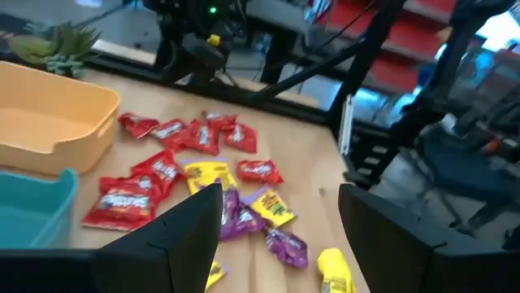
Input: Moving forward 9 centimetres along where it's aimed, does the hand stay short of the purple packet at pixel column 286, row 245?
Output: Yes.
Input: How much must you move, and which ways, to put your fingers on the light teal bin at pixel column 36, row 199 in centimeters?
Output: 26.7 centimetres to the left, 10.0 centimetres down, 16.2 centimetres forward.
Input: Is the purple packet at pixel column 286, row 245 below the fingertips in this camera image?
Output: Yes.
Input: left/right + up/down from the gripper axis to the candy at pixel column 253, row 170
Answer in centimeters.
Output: 2.6 centimetres to the left, 14.1 centimetres down.
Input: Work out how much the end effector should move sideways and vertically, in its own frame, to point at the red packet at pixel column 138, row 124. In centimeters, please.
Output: 23.2 centimetres to the left, 6.3 centimetres down.
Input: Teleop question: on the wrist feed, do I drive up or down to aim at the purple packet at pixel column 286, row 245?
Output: Down.
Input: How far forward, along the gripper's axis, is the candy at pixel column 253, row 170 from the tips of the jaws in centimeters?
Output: 33.4 centimetres.
